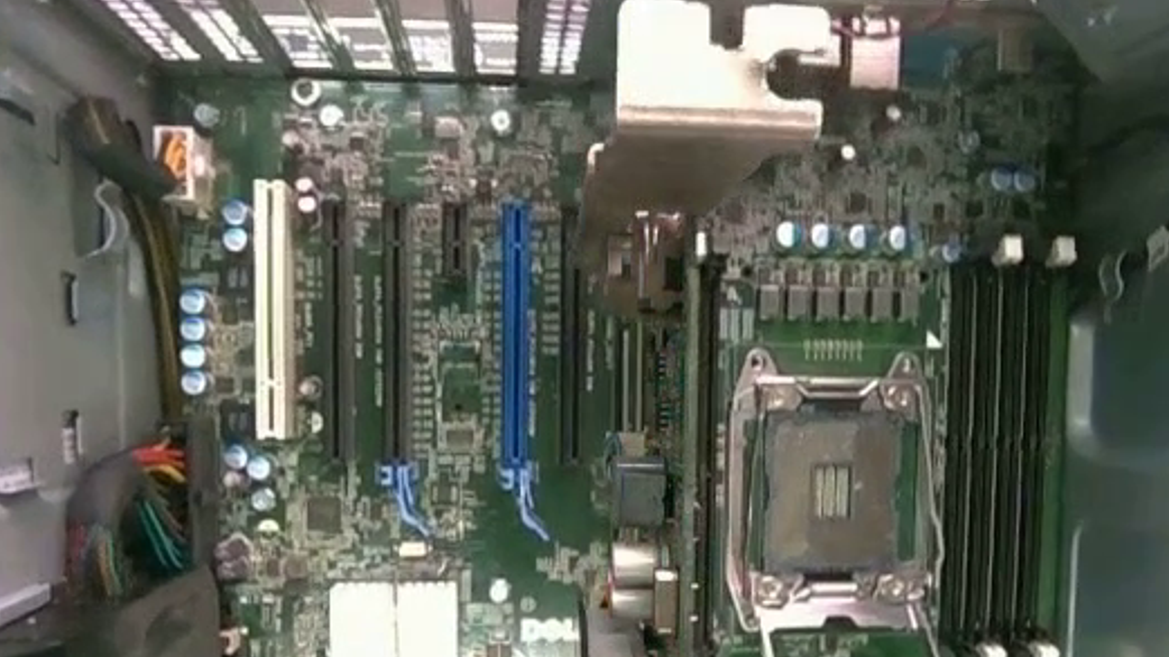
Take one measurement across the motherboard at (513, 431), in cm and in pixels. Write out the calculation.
Actual size ≈ 30.1 cm
Edge pixels: (222, 433), (1055, 429)
Size in the image = sqrt((1055 - 222)^2 + (433 - 429)^2) = 833 px
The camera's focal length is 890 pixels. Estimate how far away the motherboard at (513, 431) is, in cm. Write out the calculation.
Distance = focal length * actual size / size in the image = 890 * 30.1 / 833 = 32.2 cm
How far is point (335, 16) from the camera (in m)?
0.256
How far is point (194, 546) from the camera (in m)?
0.286
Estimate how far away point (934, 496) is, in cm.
32.8
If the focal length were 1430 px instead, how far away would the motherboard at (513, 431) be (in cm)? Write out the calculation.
Distance = focal length * actual size / size in the image = 1430 * 30.1 / 833 = 51.7 cm
